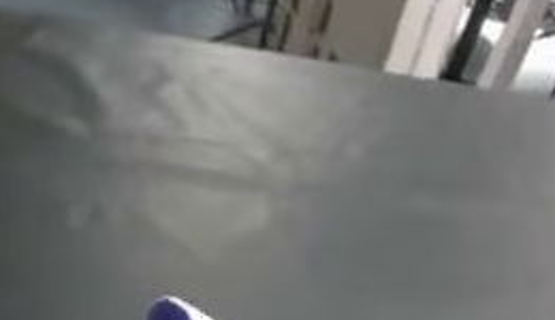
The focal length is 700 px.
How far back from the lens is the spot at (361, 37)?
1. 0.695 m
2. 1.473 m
2
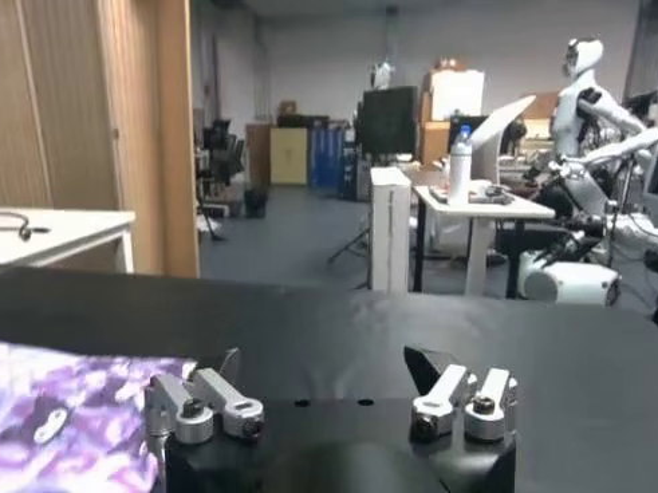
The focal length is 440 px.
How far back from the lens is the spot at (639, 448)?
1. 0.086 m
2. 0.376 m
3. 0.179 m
2
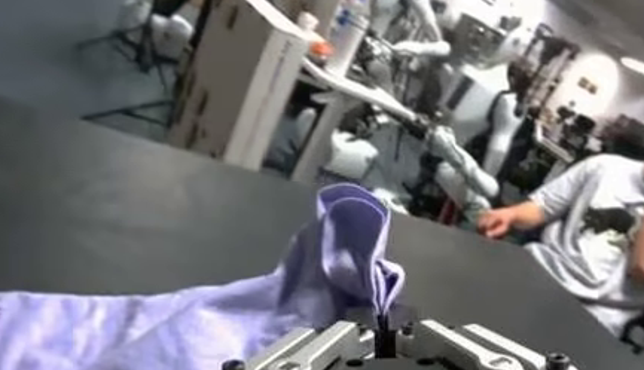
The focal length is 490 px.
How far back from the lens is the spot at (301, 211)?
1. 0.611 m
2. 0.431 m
1
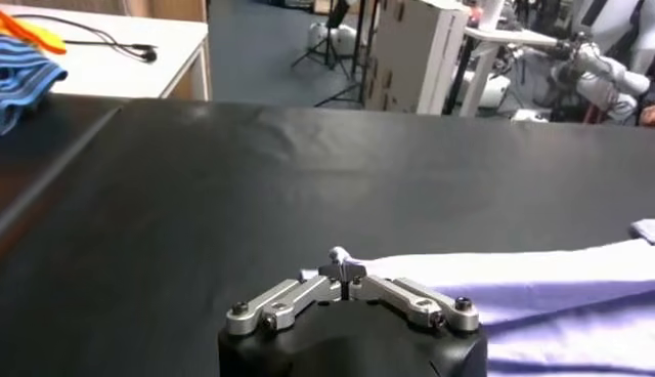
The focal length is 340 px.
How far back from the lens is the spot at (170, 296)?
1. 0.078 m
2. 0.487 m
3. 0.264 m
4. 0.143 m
3
